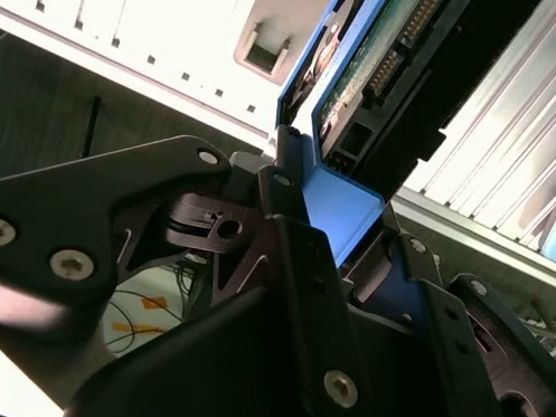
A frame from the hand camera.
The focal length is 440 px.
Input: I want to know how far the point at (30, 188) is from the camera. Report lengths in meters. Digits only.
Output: 0.080
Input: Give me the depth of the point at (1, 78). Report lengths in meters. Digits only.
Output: 1.339
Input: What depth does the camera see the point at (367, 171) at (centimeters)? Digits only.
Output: 13.2
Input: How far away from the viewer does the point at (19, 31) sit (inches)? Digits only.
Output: 18.5
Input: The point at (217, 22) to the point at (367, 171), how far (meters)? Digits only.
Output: 0.387
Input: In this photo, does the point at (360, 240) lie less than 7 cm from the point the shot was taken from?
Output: No.
